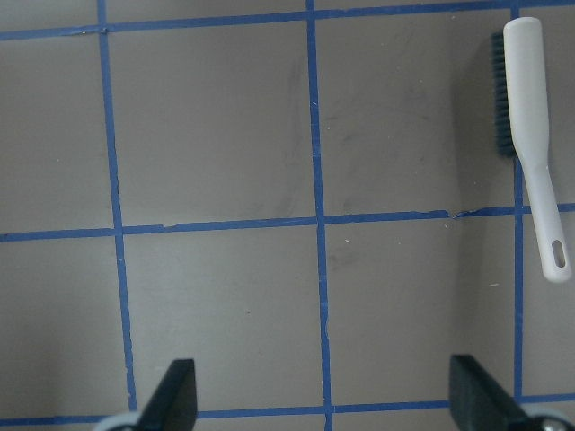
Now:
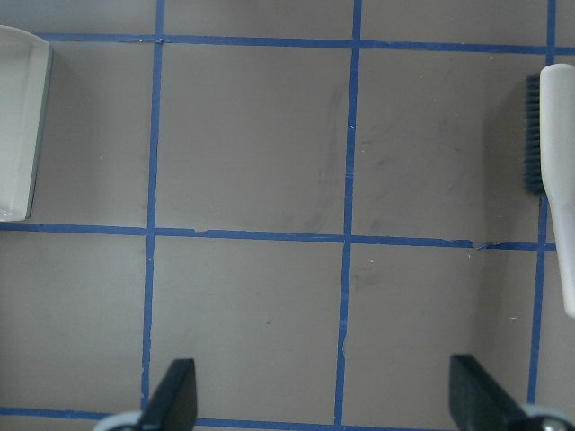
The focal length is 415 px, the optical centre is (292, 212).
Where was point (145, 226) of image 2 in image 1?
[111, 226]
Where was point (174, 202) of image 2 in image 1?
[139, 199]
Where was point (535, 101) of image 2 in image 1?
[501, 60]
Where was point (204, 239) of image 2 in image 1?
[174, 234]
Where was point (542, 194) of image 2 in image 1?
[515, 156]
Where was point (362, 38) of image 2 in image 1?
[316, 8]
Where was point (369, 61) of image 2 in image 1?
[326, 32]
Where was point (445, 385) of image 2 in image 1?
[431, 357]
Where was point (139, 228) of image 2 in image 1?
[106, 229]
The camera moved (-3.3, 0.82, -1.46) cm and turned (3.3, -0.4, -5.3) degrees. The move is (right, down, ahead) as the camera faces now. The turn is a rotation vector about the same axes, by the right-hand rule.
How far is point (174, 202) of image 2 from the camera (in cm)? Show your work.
Match in image 1: (139, 199)
Lens distortion: small
With the camera's turn undone = (139, 199) rotated by (-3.3, 0.4, 5.3) degrees = (143, 209)
Disparity in x = 143 - 174 = -31 px
Pixels from centre = 143 - 292 = -149 px
Depth = (focal length * move right - pixels from centre * move ahead) / disparity = (415 * (-3.3) - (-149) * (-1.46)) / (-31) = (-1369.5 - 217.54) / (-31) = -1587.04 / (-31) = 51.2 cm
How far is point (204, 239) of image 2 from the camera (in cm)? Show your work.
Match in image 1: (174, 234)
Lens distortion: small
With the camera's turn undone = (174, 234) rotated by (-3.3, 0.4, 5.3) degrees = (174, 247)
Disparity in x = 174 - 204 = -30 px
Pixels from centre = 174 - 292 = -118 px
Depth = (focal length * move right - pixels from centre * move ahead) / disparity = (415 * (-3.3) - (-118) * (-1.46)) / (-30) = (-1369.5 - 172.28) / (-30) = -1541.78 / (-30) = 51.4 cm
